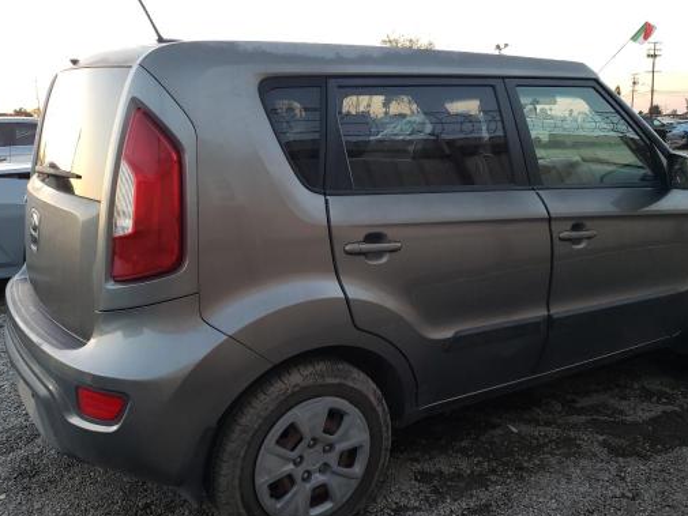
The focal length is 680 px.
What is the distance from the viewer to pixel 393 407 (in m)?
2.64

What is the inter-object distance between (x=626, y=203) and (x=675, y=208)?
368mm

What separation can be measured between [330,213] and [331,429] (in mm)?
766

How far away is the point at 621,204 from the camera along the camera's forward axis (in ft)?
10.0

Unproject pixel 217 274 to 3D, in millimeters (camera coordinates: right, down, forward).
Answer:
(-385, 51, 2102)

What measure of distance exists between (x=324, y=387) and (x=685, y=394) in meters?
2.38

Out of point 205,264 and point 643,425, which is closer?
point 205,264

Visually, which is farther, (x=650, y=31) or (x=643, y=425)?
(x=650, y=31)

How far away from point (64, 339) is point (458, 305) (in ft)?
4.58

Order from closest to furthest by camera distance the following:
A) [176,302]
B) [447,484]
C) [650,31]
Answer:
[176,302] → [447,484] → [650,31]

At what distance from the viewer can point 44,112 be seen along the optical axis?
301 centimetres

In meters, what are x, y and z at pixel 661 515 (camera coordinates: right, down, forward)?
(1.21, 0.98, 2.51)

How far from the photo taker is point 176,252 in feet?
6.77

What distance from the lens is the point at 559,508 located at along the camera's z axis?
2.58 meters

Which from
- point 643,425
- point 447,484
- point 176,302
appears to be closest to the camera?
point 176,302

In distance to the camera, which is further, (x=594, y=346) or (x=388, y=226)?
(x=594, y=346)

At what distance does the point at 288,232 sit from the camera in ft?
7.24

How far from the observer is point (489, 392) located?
285 cm

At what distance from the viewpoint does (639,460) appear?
9.61ft

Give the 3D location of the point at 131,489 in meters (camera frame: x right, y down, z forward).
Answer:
(-0.86, 0.94, 2.78)

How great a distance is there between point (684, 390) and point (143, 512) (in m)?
2.89

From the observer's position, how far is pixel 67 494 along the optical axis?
2756mm

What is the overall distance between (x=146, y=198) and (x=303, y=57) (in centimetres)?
74
